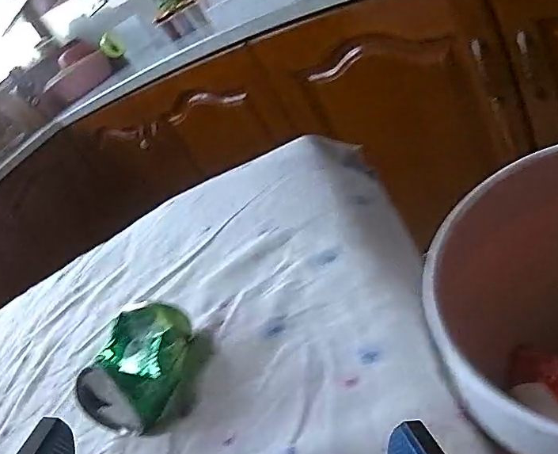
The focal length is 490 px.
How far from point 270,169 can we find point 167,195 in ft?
3.25

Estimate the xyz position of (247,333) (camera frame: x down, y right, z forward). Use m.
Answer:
(0.067, -0.020, 0.303)

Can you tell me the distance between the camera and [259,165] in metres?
0.50

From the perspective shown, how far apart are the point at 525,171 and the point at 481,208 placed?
0.131 feet

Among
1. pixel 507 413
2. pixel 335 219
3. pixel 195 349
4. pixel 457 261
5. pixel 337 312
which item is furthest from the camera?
pixel 335 219

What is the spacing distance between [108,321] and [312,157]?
24.4 cm

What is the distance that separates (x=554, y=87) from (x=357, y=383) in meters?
0.60

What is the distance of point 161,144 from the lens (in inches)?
49.66

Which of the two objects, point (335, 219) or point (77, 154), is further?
point (77, 154)

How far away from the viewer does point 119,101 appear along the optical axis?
4.080 feet

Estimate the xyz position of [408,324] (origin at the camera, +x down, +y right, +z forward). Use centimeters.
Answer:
(4.9, 6.8, 24.4)

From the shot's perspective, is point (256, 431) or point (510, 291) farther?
point (510, 291)

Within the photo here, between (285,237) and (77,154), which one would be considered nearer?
(285,237)

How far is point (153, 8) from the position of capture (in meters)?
1.62

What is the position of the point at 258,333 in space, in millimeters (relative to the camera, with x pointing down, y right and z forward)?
(66, -12, 295)

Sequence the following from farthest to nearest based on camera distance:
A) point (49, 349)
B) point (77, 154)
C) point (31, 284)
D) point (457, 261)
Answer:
1. point (77, 154)
2. point (31, 284)
3. point (49, 349)
4. point (457, 261)

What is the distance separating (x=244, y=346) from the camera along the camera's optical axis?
29.2 centimetres

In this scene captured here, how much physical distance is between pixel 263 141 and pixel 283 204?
0.66 meters

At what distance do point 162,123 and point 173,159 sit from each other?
118mm

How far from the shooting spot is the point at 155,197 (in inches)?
57.04

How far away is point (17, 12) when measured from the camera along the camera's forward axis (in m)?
1.64

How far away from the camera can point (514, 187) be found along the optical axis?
270 millimetres

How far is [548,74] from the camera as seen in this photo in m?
0.60
